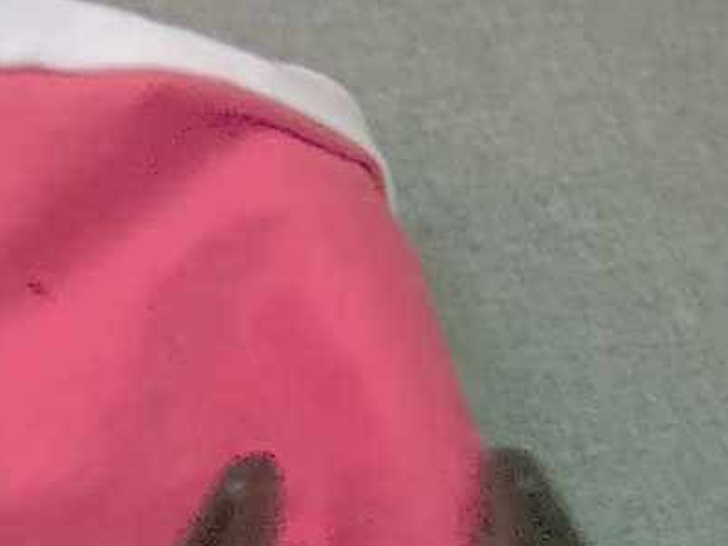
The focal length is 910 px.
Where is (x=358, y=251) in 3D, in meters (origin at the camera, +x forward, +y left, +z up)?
(0.142, 0.001, 0.003)

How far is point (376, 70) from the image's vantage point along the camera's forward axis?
21.2 cm

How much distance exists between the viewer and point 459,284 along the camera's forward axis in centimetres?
18.7

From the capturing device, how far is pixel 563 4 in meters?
0.235

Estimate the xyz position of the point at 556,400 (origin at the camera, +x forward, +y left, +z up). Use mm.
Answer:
(179, -38, -26)

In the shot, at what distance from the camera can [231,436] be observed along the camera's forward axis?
13.2 centimetres

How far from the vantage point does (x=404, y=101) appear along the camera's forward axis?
20.8cm

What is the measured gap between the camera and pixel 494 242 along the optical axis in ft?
0.638

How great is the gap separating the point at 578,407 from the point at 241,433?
0.255 feet

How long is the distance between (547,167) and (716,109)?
0.051 metres

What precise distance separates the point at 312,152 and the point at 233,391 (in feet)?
0.138

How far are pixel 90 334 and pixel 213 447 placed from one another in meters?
0.027

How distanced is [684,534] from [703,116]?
10.4 cm

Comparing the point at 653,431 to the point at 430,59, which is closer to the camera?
the point at 653,431

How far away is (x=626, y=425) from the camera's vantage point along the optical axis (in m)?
0.180

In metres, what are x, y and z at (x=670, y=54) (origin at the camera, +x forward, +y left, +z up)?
(0.233, -0.076, 0.053)

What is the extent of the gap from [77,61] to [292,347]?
6.5 centimetres

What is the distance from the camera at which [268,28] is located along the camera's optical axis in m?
0.213

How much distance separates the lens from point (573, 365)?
0.184 metres
